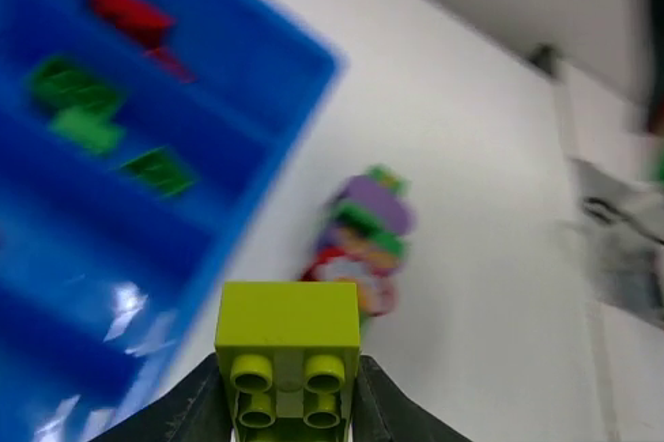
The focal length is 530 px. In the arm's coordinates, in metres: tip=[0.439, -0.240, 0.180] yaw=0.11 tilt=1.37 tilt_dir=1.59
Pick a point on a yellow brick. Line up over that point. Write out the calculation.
Yellow brick: pixel (289, 331)
Where the gripper would land: (292, 367)
Offset right in the image ≈ -0.012 m
Offset up in the image ≈ -0.003 m
Image right, in the arm's axes = (cos(yaw), sin(yaw)) = (cos(0.11), sin(0.11)) = (0.994, 0.110)
Image up, in the arm's axes = (-sin(yaw), cos(yaw)) = (-0.110, 0.994)
Move = offset right × image right + offset up × image up = -0.012 × (0.994, 0.110) + (-0.003) × (-0.110, 0.994) = (-0.012, -0.004) m
New position = tip + move = (0.439, -0.240) + (-0.012, -0.004) = (0.427, -0.244) m
Distance to move = √((-0.012)² + (-0.004)²) = 0.013 m
Lined up before the move (within 0.02 m)? 0.013 < 0.02, so yes
